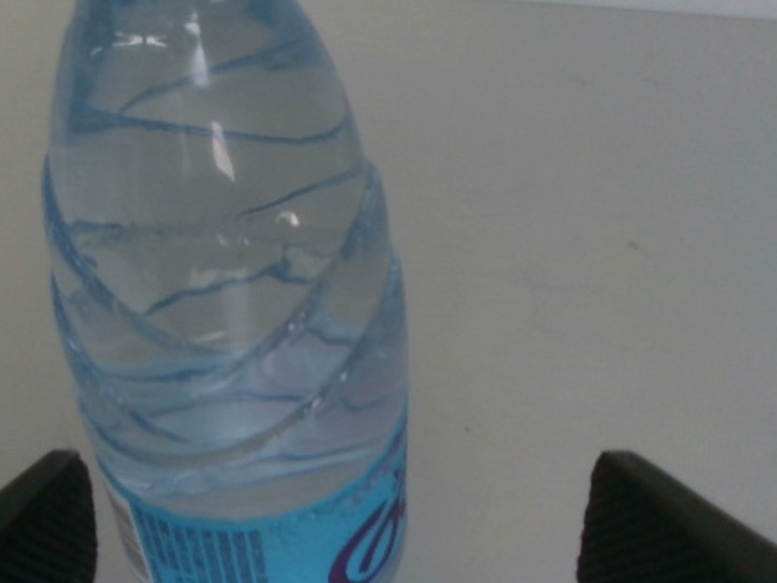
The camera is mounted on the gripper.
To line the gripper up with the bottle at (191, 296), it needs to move 4.5 cm left.
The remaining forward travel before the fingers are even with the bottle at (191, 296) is 17.2 cm.
